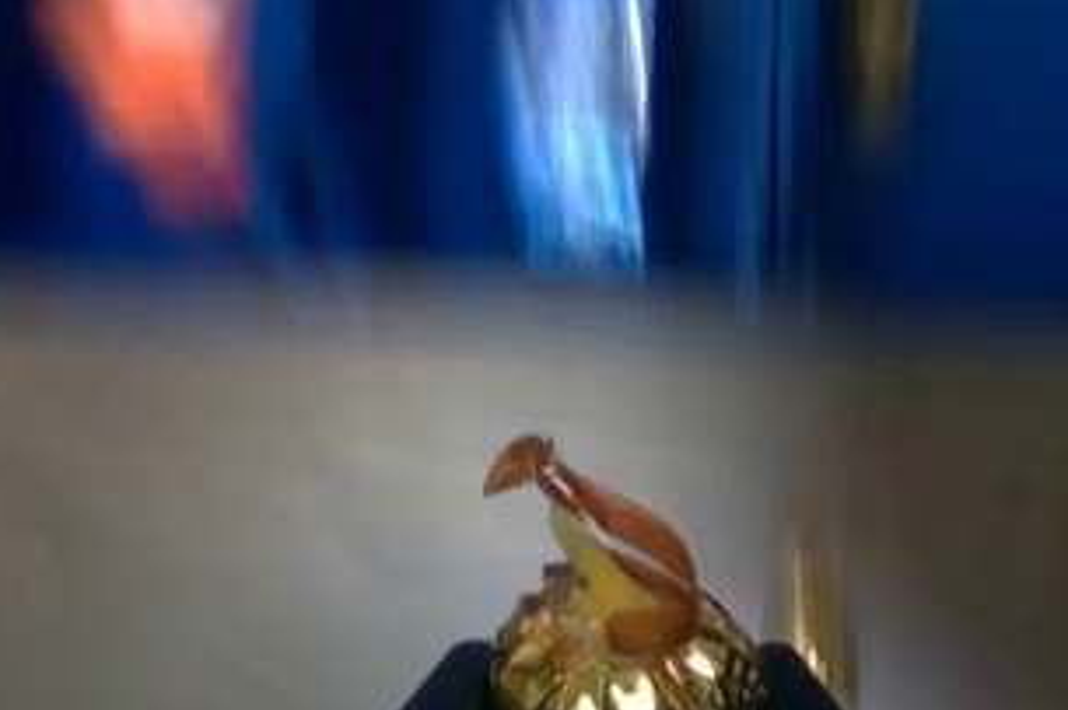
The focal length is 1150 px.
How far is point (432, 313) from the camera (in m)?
0.305
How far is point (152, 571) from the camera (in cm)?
31.1
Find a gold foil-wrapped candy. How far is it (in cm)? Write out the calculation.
Position in the image: (625, 652)
Endpoints: (496, 663), (755, 656)
Span in pixels = sqrt((755 - 496)**2 + (663 - 656)**2) = 259 px
Actual span ~ 1.9 cm
Distance from the camera = focal length * actual span / span in pixels = 1150 * 1.9 / 259 = 8.4 cm
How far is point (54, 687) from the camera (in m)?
0.311
